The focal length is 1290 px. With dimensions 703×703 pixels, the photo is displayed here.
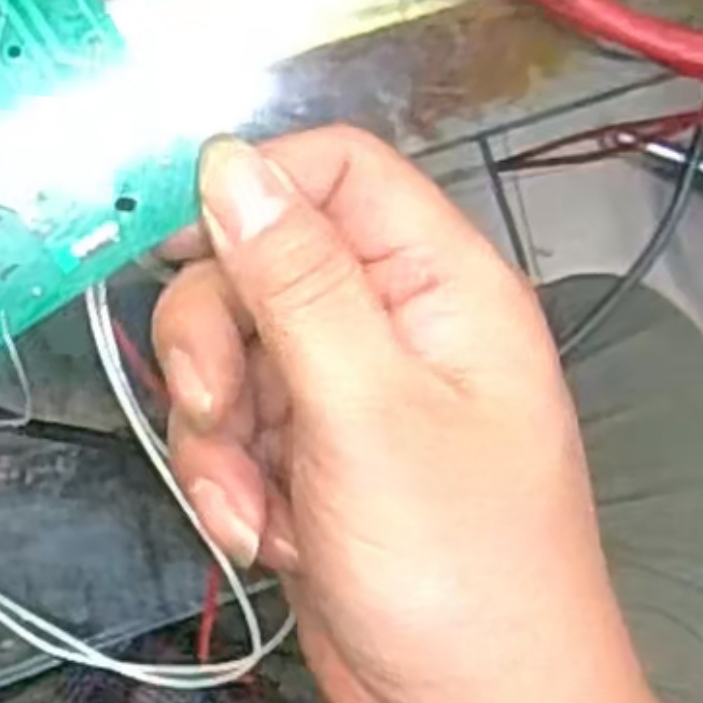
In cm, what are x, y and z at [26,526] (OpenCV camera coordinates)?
(-10.2, 5.5, 40.4)

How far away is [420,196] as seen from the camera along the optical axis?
27.0 cm

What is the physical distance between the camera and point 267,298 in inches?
9.94

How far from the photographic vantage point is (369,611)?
0.249 meters

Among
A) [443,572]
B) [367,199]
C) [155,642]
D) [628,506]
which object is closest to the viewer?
[443,572]

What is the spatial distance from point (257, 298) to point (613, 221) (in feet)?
3.317

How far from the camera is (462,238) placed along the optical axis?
26.7cm

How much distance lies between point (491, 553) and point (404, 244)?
2.53 inches

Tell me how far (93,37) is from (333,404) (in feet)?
0.304

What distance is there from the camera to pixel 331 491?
247 millimetres

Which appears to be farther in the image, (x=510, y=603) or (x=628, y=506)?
(x=628, y=506)

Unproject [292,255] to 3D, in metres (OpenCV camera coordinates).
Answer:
(-0.012, -0.019, 0.253)

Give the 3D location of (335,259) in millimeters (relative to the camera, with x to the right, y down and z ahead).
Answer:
(-3, -18, 253)

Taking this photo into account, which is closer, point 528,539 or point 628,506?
point 528,539

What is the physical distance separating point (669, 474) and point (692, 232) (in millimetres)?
643

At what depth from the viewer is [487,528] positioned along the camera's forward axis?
0.810ft

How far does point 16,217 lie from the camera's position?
10.26 inches

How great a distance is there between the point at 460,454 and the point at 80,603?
20.3 cm

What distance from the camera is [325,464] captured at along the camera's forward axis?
0.247 m

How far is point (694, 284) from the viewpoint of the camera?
1.229m

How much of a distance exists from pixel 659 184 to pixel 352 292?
99.2cm

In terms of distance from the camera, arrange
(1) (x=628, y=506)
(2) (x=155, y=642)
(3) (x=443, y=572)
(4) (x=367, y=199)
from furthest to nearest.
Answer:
(1) (x=628, y=506), (2) (x=155, y=642), (4) (x=367, y=199), (3) (x=443, y=572)
